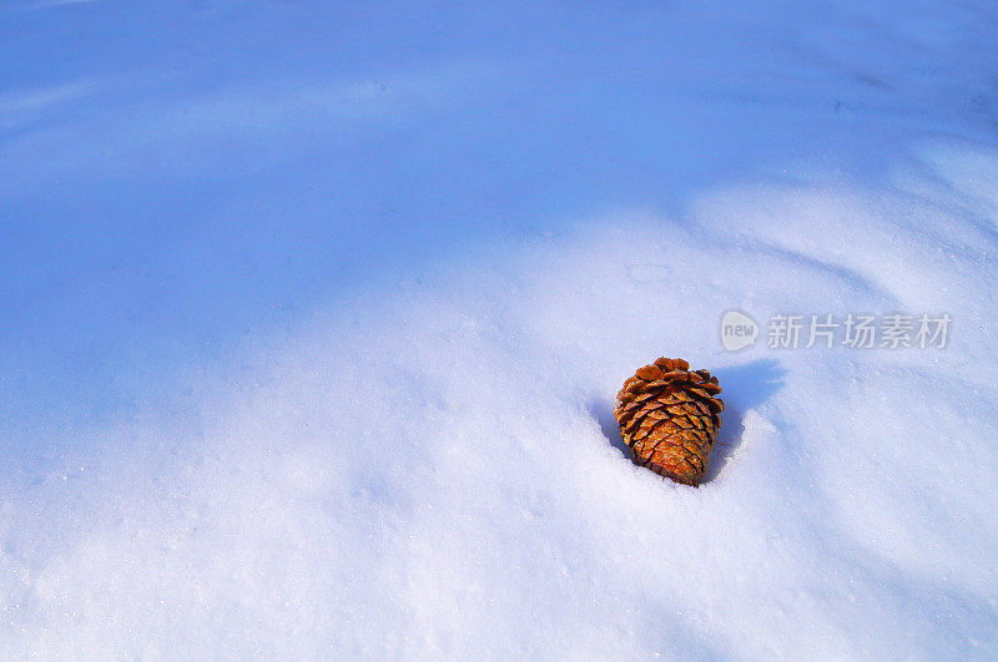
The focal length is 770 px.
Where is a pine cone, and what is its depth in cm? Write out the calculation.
Location: (670, 418)
Edge pixels: (659, 359), (684, 483)
Apparent size = sqrt((684 - 659)**2 + (483 - 359)**2) = 126 px
True size ~ 7.0 cm
Distance = focal length * true size / apparent size = 770 * 7.0 / 126 = 42.8 cm
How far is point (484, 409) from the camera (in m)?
0.449
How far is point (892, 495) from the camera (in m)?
0.421
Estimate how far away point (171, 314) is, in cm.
49.9
